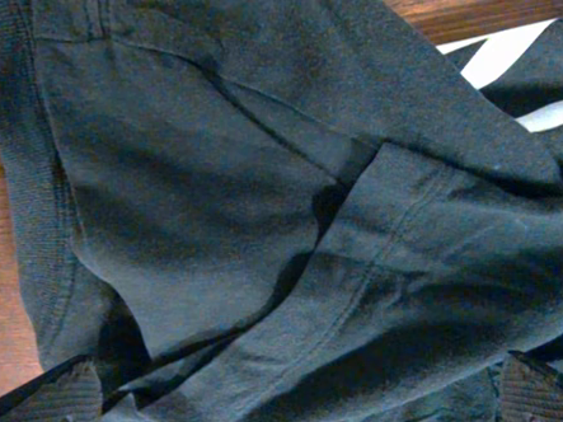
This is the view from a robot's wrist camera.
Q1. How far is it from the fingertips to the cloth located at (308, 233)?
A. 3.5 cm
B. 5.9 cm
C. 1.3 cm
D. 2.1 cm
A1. B.

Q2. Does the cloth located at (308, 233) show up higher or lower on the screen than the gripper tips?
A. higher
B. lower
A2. A.

